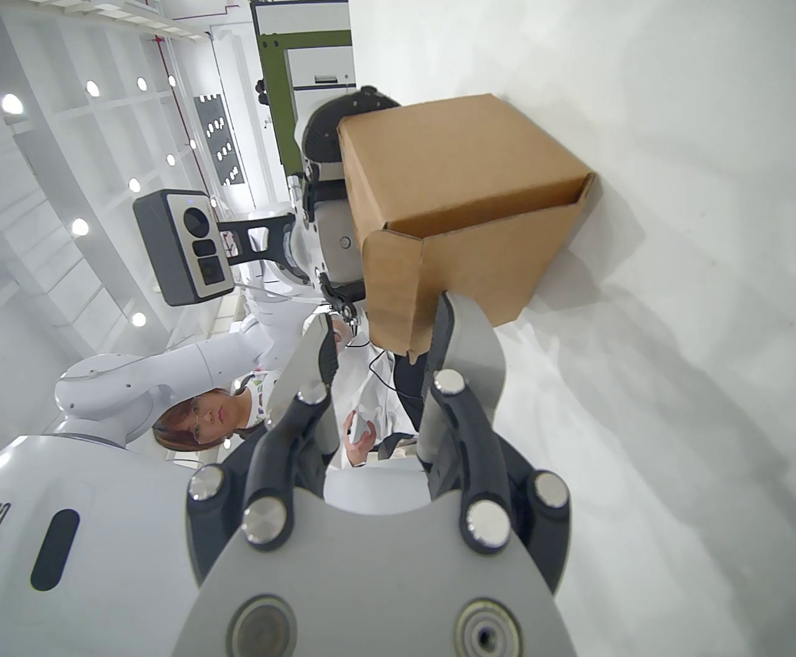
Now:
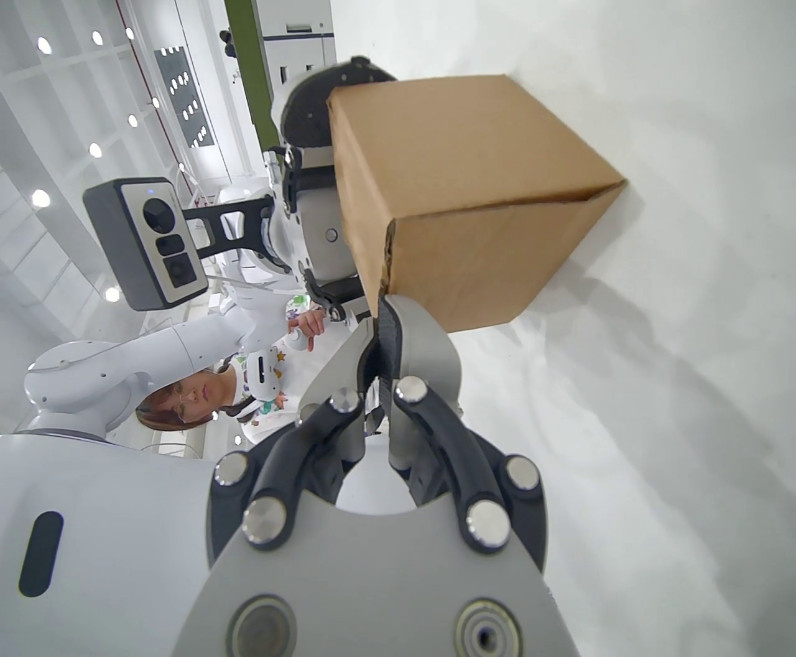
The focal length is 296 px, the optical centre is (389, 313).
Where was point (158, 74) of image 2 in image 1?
[196, 119]
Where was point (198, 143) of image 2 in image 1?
[229, 181]
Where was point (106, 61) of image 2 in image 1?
[149, 105]
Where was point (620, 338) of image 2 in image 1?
[604, 332]
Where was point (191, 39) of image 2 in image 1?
[227, 88]
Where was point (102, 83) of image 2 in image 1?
[145, 125]
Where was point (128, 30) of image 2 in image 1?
[170, 78]
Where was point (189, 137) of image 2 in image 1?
[222, 176]
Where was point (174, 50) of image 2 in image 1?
[212, 97]
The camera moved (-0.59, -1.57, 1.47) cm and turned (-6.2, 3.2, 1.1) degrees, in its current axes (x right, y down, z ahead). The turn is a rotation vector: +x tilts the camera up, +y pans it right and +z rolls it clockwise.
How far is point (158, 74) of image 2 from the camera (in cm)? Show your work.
In image 1: (196, 119)
Lens distortion: too large to triangulate
Estimated depth ≈ 506.6 cm
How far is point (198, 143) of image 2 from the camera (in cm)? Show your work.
In image 1: (229, 181)
Lens distortion: too large to triangulate
Estimated depth ≈ 568.1 cm
